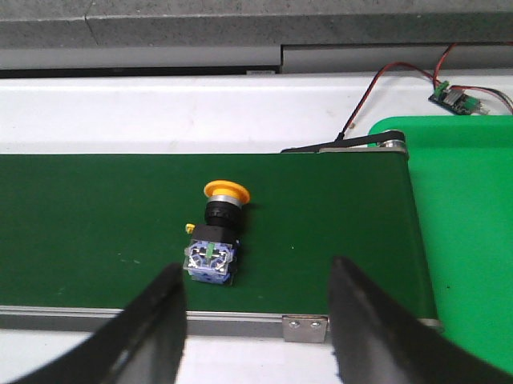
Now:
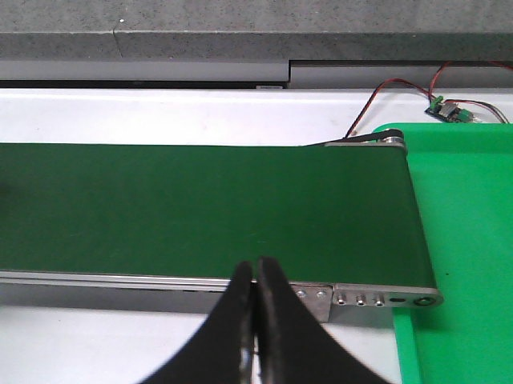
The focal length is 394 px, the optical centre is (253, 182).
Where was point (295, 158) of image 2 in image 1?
[287, 166]
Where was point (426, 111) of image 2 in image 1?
[430, 98]
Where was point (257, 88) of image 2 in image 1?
[247, 73]
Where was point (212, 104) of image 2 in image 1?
[198, 93]
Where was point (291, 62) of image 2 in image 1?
[283, 46]
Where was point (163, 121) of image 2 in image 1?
[147, 114]
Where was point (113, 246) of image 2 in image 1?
[92, 275]
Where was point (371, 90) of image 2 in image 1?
[372, 74]
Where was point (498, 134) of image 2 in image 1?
[505, 127]
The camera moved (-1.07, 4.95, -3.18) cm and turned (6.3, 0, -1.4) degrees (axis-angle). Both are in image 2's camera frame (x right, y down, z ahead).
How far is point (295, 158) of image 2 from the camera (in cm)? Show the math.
In image 1: (287, 166)
Lens distortion: small
Without the rotation = (287, 166) rotated by (-6.3, 0, 1.4) degrees = (287, 210)
Parallax in y = 210 - 158 = 52 px
Pixels from centre = 210 - 182 = 28 px
Depth = (focal length * move down - pixels from centre * move ahead) / parallax = (394 * 4.95 - 28 * (-3.18)) / 52 = (1950.3 - (-89.04)) / 52 = 2039.34 / 52 = 39.2 cm
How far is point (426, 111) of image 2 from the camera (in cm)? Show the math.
In image 1: (430, 98)
Lens distortion: small
Without the rotation = (430, 98) rotated by (-6.3, 0, 1.4) degrees = (429, 147)
Parallax in y = 147 - 111 = 36 px
Pixels from centre = 147 - 182 = -35 px
Depth = (focal length * move down - pixels from centre * move ahead) / parallax = (394 * 4.95 - (-35) * (-3.18)) / 36 = (1950.3 - 111.3) / 36 = 1839 / 36 = 51.1 cm
